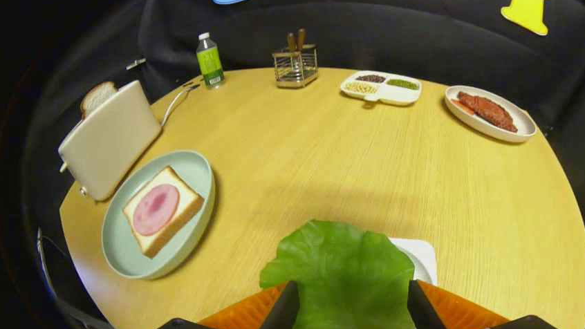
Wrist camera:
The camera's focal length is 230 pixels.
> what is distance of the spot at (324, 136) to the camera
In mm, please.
~333 millimeters
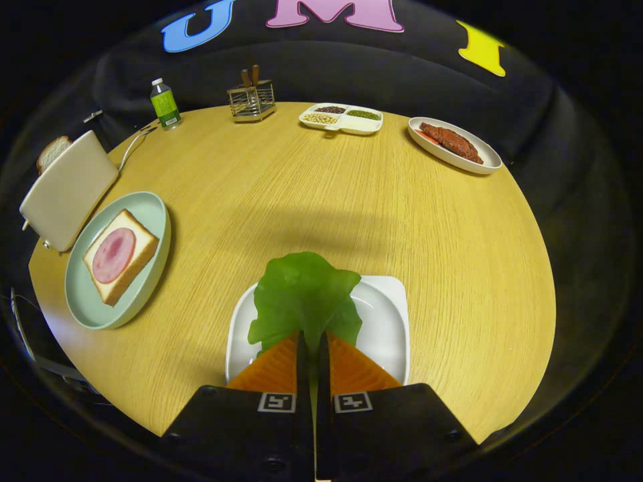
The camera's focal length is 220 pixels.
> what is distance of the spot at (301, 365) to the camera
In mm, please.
~97 millimeters
